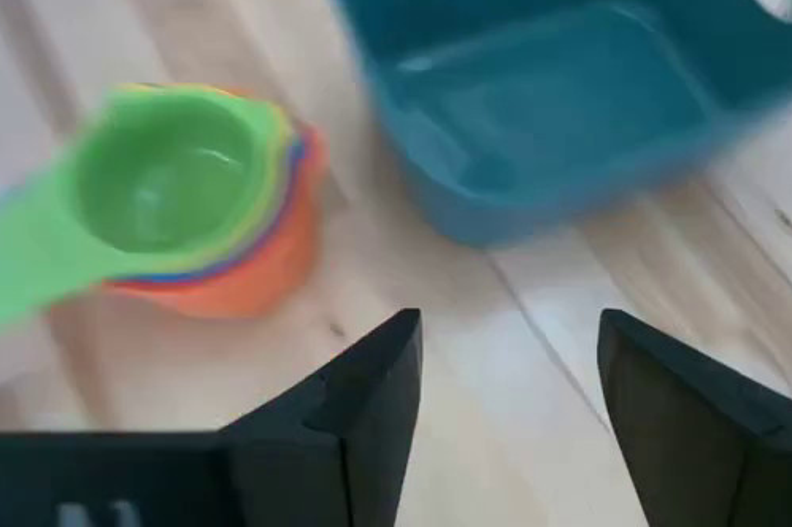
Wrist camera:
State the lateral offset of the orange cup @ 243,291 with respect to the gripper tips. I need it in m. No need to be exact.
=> Around 0.09 m left.
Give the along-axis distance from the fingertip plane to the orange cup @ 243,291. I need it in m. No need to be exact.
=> About 0.07 m, forward only.
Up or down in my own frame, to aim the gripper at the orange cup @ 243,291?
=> Go down.
